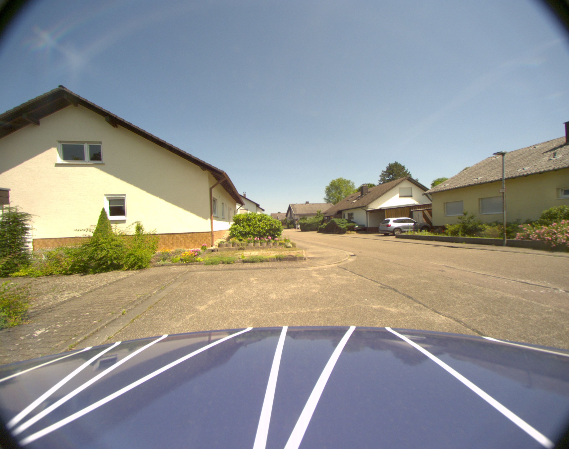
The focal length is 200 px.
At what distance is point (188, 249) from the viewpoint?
10536 mm

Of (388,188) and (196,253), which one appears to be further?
(388,188)

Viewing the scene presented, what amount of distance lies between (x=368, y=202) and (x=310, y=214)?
2803 cm

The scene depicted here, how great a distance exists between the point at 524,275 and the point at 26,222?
16187 millimetres

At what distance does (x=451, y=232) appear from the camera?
1450 centimetres

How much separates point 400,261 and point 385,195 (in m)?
18.4

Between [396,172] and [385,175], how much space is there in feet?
19.8

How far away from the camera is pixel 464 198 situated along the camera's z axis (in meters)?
16.1

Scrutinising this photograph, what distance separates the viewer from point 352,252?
38.0 ft

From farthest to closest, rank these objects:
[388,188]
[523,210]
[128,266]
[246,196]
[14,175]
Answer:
[246,196], [388,188], [523,210], [14,175], [128,266]

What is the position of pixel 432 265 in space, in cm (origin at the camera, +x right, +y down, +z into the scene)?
(568, 150, 775)

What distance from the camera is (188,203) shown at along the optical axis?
10510 mm

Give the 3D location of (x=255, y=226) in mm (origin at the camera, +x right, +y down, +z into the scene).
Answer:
(-1782, -38, 11912)

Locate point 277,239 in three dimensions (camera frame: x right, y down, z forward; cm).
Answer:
(-52, 83, 1251)

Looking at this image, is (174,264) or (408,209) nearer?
(174,264)

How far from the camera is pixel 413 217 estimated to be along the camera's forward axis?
71.8 ft

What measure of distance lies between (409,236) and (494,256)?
21.7ft

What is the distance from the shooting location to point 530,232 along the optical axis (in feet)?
32.2

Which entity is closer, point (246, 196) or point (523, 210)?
point (523, 210)

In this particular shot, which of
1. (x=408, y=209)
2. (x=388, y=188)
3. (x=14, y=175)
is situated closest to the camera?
(x=14, y=175)

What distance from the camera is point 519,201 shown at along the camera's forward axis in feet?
41.9

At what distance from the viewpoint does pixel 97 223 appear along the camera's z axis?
9947 millimetres

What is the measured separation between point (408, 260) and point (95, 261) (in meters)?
11.8
